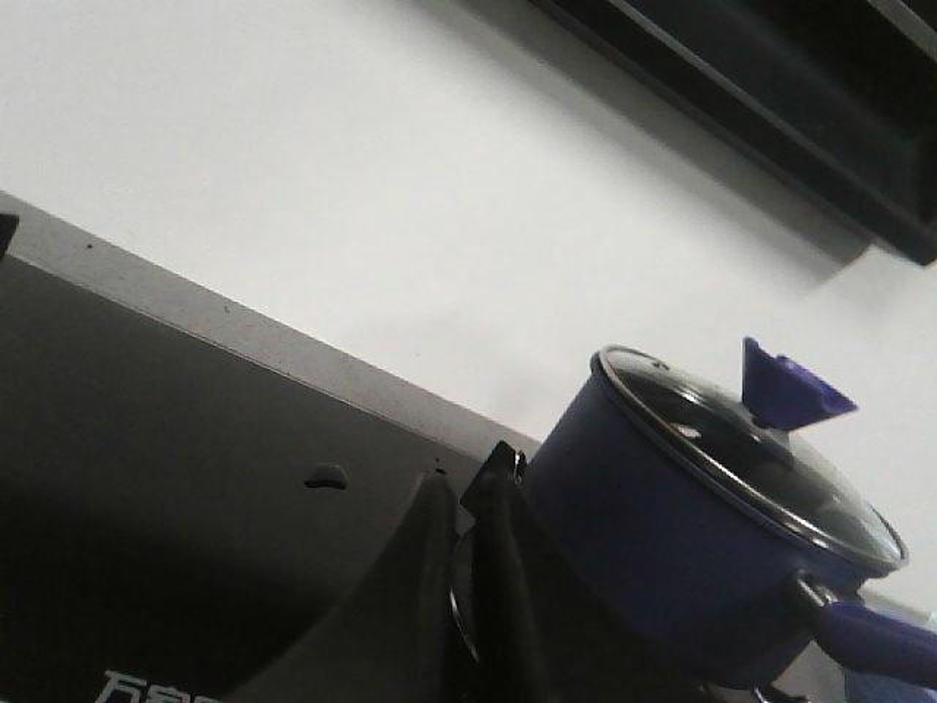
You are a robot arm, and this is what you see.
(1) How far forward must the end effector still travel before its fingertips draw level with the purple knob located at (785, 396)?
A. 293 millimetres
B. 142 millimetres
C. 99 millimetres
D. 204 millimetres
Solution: D. 204 millimetres
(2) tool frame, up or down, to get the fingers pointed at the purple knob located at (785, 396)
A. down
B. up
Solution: A. down
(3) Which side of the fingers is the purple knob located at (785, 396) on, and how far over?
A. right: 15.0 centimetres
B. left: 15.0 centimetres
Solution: A. right: 15.0 centimetres
